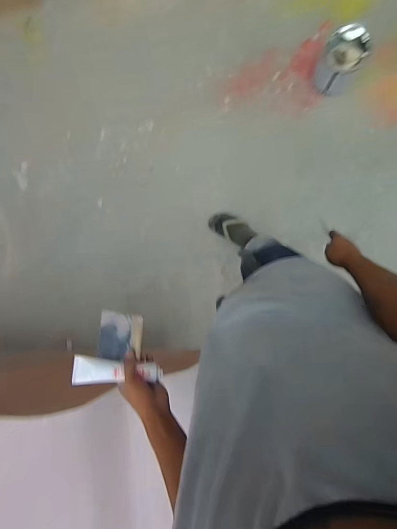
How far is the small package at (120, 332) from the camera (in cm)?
65.0
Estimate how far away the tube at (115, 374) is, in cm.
62.3
